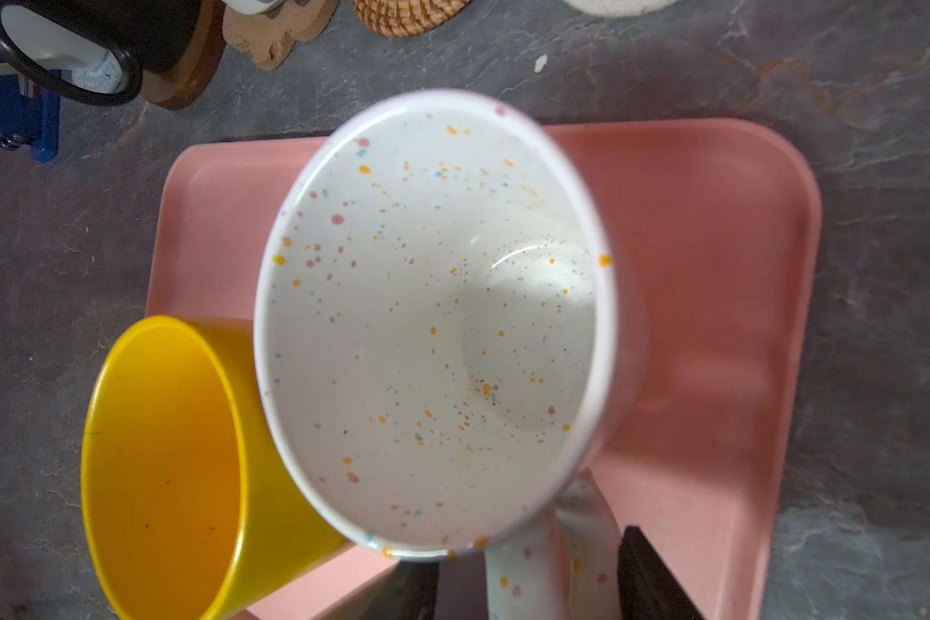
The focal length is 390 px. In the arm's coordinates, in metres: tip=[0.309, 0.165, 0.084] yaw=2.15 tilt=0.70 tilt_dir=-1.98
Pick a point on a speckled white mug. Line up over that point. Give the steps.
Speckled white mug: pixel (435, 239)
Where the gripper would land: (590, 480)
Gap right in the picture ≈ -0.028 m
Gap up in the picture ≈ 0.079 m
Picture right, in the arm's axes = (cos(yaw), sin(yaw)) = (cos(2.15), sin(2.15)) = (-0.547, 0.837)
Picture up, in the arm's axes = (-sin(yaw), cos(yaw)) = (-0.837, -0.547)
Move = gap right * picture right + gap up * picture up = -0.028 * (-0.547, 0.837) + 0.079 * (-0.837, -0.547) = (-0.051, -0.067) m
Goal = tip + move = (0.309, 0.165) + (-0.051, -0.067) = (0.258, 0.098) m
Length of the move = sqrt((-0.051)^2 + (-0.067)^2) = 0.084 m
Lined up to begin with (within 0.02 m)? 0.084 >= 0.02, so no
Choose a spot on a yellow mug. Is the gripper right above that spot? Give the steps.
Yellow mug: pixel (203, 523)
Where the gripper would land: (590, 480)
Gap right in the picture ≈ -0.117 m
Gap up in the picture ≈ -0.007 m
Picture right, in the arm's axes = (cos(yaw), sin(yaw)) = (cos(2.15), sin(2.15)) = (-0.547, 0.837)
Picture up, in the arm's axes = (-sin(yaw), cos(yaw)) = (-0.837, -0.547)
Move = gap right * picture right + gap up * picture up = -0.117 * (-0.547, 0.837) + (-0.007) * (-0.837, -0.547) = (0.070, -0.094) m
Goal = tip + move = (0.309, 0.165) + (0.070, -0.094) = (0.379, 0.071) m
Length of the move = sqrt(0.070^2 + (-0.094)^2) = 0.117 m
Lined up (within 0.02 m)? 0.117 >= 0.02, so no
